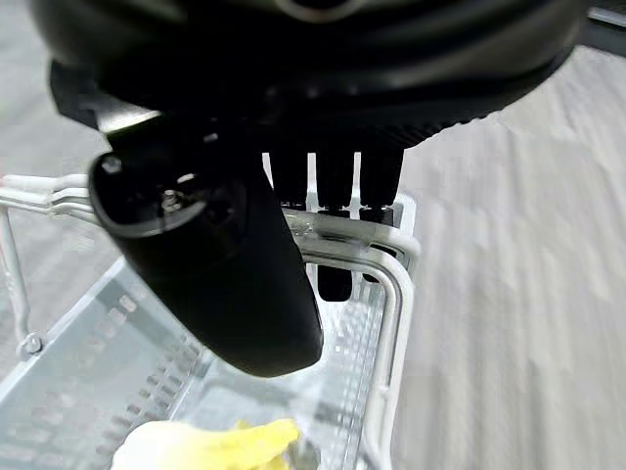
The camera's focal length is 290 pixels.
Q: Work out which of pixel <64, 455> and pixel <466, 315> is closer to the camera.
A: pixel <64, 455>
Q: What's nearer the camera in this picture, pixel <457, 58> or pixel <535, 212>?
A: pixel <457, 58>
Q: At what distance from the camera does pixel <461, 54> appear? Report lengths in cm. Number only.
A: 4.8
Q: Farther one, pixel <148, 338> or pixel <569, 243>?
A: pixel <569, 243>
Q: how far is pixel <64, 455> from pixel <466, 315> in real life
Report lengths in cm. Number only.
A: 68.3
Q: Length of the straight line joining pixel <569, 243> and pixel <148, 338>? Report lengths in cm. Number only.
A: 97.4
